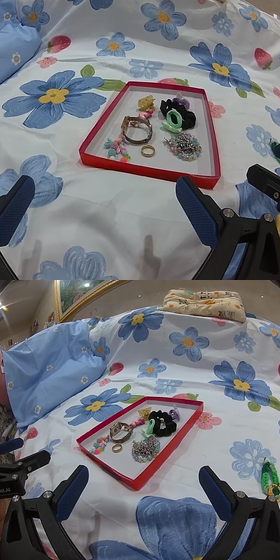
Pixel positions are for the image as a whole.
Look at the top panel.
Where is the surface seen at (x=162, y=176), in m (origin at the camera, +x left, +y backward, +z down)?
(-0.031, -0.221, 0.048)

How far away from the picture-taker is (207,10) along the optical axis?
1.642 feet

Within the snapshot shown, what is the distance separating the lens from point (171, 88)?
0.436 meters

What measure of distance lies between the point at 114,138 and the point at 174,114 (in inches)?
4.98

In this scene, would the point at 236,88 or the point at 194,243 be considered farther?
the point at 236,88

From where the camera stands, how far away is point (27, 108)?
0.338 metres

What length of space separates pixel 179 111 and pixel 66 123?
0.240m

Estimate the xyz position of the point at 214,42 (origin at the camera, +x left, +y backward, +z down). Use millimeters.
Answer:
(-333, -567, -388)

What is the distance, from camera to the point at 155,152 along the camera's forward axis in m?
0.280

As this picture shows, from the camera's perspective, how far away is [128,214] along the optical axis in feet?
0.533

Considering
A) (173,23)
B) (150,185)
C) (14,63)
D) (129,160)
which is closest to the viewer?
(150,185)

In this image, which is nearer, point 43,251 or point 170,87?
point 43,251

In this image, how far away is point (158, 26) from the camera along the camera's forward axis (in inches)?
20.81

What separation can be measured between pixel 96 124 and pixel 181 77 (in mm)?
335

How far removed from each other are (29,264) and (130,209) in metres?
0.128

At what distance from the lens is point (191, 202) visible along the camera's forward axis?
93mm

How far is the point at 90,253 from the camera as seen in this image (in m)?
0.133
